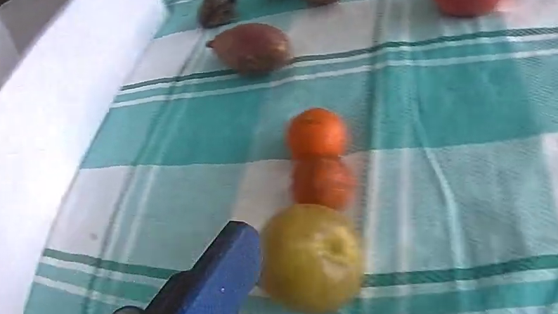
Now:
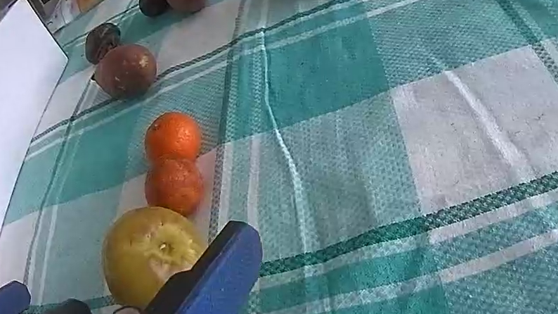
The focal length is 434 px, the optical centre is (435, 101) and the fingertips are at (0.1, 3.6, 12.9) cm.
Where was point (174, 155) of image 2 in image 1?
[328, 154]
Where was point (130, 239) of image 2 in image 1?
[302, 236]
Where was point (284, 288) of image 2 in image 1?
[435, 297]
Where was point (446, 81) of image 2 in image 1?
out of view
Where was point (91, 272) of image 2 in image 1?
[195, 244]
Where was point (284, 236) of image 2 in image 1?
[438, 250]
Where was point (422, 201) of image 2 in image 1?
out of view
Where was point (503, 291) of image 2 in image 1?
out of view
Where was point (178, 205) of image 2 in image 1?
[333, 205]
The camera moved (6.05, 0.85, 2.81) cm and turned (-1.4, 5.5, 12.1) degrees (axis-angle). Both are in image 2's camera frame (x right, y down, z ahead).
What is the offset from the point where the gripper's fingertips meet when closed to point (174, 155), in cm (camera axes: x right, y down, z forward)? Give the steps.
Match in image 1: (328, 154)
Lens distortion: too large to triangulate
Depth ≈ 18.7 cm
Right of the camera ≈ -13.0 cm
Down from the camera ≈ 2.7 cm
Offset = (right, down, depth) − fingertips = (-13.0, 2.7, 18.7) − (0.1, 3.6, 12.9) = (-13.1, -0.9, 5.8) cm
Between the fingers? no
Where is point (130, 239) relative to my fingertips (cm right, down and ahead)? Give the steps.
Match in image 1: (302, 236)
Lens distortion: too large to triangulate
Depth ≈ 12.8 cm
Right of the camera ≈ -11.5 cm
Down from the camera ≈ 5.2 cm
Offset = (right, down, depth) − fingertips = (-11.5, 5.2, 12.8) − (0.1, 3.6, 12.9) = (-11.6, 1.6, -0.1) cm
Between the fingers? no
